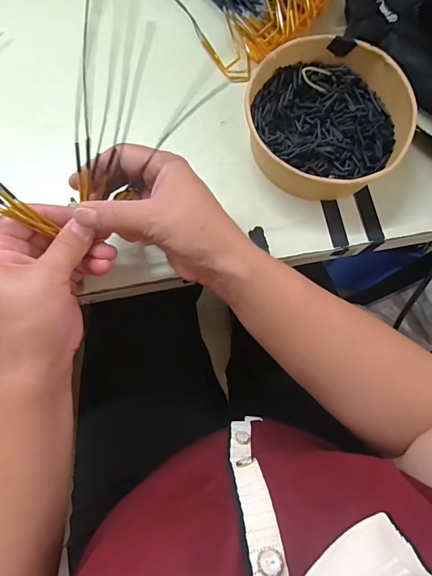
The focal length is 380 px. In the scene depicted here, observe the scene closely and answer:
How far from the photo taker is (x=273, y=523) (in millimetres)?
205

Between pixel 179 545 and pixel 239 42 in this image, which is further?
pixel 239 42

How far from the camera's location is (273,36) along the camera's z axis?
37.5 centimetres

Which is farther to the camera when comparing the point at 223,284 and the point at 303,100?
the point at 303,100

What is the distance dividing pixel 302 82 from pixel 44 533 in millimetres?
425

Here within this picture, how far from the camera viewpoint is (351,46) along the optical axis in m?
0.340

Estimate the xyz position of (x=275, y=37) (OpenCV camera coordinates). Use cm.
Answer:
(5.8, -24.8, 37.4)

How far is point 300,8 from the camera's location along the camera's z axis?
1.194 feet

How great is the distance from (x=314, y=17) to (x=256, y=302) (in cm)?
29.4

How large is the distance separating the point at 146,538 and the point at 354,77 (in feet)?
1.319

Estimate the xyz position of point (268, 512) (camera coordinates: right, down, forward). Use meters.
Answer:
(0.029, 0.125, 0.211)

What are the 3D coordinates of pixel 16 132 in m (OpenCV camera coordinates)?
(-0.189, -0.147, 0.359)

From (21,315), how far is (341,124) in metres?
0.311

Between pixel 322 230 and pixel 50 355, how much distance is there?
0.809 feet

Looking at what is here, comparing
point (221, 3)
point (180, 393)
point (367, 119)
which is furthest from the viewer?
point (180, 393)

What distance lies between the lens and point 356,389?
0.919 feet

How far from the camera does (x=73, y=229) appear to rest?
0.907ft

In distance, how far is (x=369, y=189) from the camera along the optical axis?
1.157 feet

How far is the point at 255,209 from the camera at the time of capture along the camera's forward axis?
345 millimetres

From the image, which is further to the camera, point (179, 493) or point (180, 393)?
point (180, 393)

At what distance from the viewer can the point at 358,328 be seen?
0.930ft

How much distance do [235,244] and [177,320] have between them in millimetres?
328

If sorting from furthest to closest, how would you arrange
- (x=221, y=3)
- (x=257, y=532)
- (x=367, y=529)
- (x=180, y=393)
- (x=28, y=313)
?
1. (x=180, y=393)
2. (x=221, y=3)
3. (x=28, y=313)
4. (x=257, y=532)
5. (x=367, y=529)
